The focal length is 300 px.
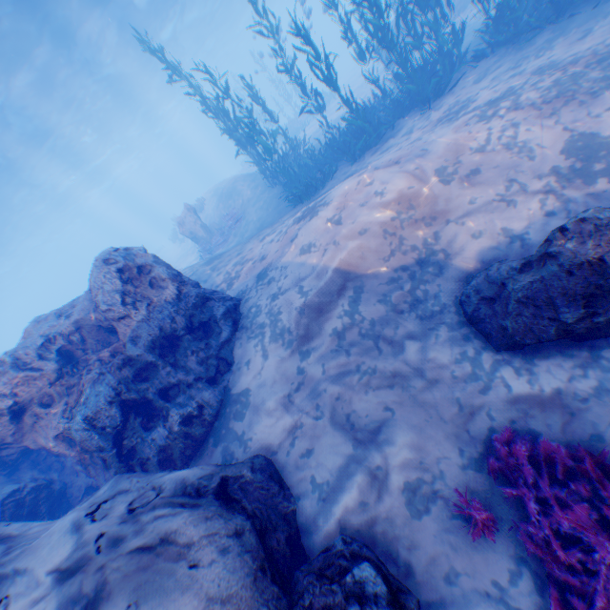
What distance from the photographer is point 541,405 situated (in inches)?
150

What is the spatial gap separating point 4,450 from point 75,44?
74.4 ft

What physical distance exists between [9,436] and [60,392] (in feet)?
3.94

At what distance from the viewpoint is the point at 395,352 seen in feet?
15.6

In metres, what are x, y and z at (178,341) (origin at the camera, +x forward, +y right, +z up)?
(6.18, -2.56, -0.74)

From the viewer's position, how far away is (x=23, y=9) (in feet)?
43.5

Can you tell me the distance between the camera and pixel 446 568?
129 inches

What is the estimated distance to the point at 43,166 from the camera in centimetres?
2677

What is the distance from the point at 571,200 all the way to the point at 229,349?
21.0 feet

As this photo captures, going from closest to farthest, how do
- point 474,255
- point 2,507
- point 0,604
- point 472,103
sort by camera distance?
point 0,604 < point 474,255 < point 2,507 < point 472,103

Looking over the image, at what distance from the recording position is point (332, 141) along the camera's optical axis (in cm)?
1295

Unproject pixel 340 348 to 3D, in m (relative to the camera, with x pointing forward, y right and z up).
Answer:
(5.09, 0.60, -0.72)

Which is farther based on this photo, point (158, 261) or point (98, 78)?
point (98, 78)

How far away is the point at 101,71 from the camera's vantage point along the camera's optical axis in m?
22.4

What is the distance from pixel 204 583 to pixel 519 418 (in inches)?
154

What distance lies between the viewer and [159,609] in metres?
2.61

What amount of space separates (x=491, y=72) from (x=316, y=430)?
34.2 ft

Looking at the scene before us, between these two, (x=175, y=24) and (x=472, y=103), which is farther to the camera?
(x=175, y=24)

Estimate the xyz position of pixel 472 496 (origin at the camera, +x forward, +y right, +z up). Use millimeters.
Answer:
(3553, 1948, -2226)

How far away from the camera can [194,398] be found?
550 cm

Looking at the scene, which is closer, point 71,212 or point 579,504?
point 579,504

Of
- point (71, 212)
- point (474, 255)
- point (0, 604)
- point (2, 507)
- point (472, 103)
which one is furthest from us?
point (71, 212)

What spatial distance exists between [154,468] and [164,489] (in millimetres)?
1496
